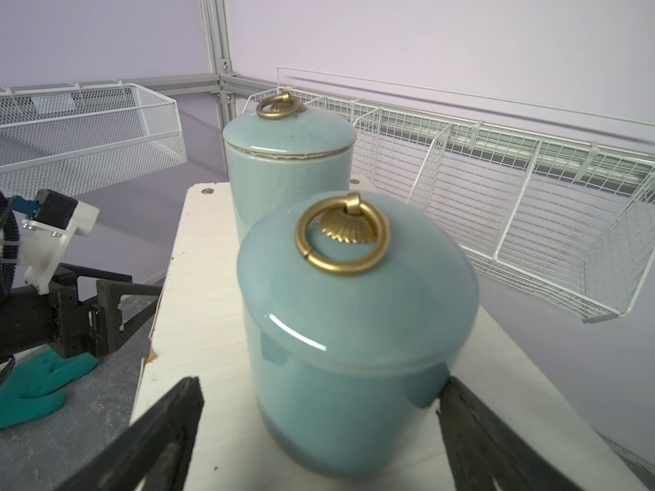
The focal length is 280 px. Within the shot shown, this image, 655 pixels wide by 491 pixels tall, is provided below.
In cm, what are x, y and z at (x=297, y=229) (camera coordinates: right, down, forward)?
(-0.9, -0.5, 8.2)

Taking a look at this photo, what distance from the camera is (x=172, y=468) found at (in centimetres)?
8.1

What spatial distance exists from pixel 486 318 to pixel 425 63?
359 millimetres

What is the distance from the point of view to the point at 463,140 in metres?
0.401

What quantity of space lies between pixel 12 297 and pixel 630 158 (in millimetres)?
629

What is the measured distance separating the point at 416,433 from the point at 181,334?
124mm

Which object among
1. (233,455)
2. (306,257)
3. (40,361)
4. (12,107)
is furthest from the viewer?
(40,361)

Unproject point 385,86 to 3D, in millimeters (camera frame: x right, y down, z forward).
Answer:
(91, -235, 435)

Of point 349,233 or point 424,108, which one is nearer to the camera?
point 349,233

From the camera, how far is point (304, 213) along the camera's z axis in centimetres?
8.7

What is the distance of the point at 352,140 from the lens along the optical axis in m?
0.157

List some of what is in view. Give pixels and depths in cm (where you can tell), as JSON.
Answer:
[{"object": "shelf", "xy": [197, 296], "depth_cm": 16.9}, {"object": "brass ring", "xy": [342, 239]}]

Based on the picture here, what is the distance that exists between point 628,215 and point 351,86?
40.0 centimetres

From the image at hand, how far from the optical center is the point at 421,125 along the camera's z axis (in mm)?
421

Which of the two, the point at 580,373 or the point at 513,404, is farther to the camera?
the point at 580,373

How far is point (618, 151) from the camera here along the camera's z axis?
0.315 metres

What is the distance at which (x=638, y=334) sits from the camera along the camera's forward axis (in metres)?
0.396

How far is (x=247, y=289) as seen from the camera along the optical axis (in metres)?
0.076
